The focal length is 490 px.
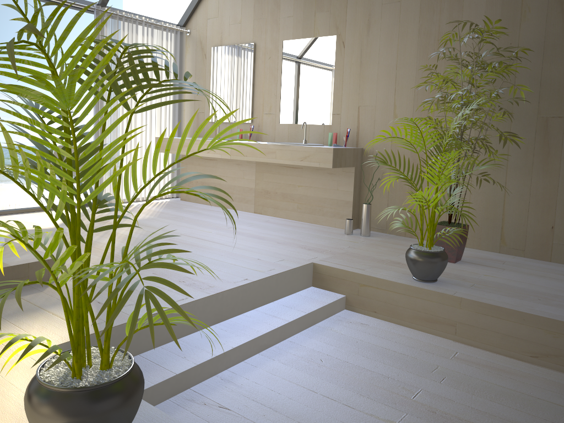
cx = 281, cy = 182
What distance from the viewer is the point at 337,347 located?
265 centimetres

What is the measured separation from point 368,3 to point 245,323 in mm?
3183

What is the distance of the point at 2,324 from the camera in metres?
2.12

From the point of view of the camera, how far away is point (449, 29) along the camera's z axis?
406 centimetres

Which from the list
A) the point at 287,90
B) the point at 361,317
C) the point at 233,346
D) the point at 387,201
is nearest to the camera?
the point at 233,346

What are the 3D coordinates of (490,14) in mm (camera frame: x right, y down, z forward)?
(1649, -1326, 3856)

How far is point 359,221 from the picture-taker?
15.3ft

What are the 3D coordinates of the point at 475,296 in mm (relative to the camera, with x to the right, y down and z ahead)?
(1107, 652, 2795)

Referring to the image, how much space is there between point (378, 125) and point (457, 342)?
2.23 metres

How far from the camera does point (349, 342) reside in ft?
8.91

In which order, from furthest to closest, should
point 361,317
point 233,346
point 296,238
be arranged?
point 296,238 → point 361,317 → point 233,346

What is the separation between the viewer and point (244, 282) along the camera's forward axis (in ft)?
9.36

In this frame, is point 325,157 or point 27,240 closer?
point 27,240

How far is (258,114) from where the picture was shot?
5.37 m

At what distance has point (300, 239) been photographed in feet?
13.4

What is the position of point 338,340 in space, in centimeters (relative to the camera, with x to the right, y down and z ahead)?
(32, 89, 274)

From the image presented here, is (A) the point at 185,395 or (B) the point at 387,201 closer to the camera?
(A) the point at 185,395

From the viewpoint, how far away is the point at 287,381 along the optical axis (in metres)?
2.26

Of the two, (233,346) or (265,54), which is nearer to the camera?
(233,346)

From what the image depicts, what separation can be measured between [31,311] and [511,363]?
242 cm

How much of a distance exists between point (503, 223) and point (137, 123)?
392 cm

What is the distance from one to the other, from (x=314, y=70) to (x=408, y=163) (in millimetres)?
2130

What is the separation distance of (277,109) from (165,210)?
5.32ft
